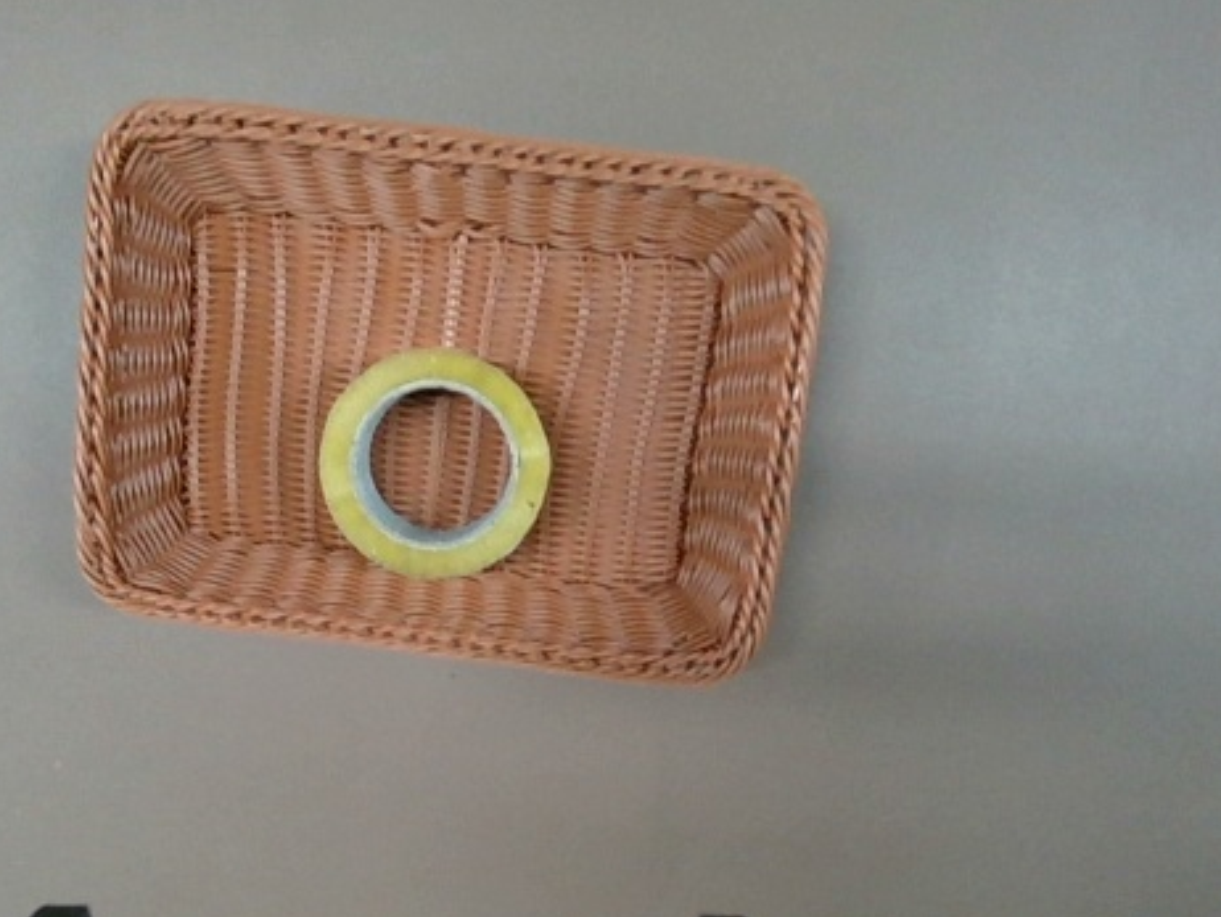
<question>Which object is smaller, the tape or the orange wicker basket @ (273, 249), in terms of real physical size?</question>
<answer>the tape</answer>
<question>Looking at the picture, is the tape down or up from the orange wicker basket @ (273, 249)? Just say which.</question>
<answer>down</answer>
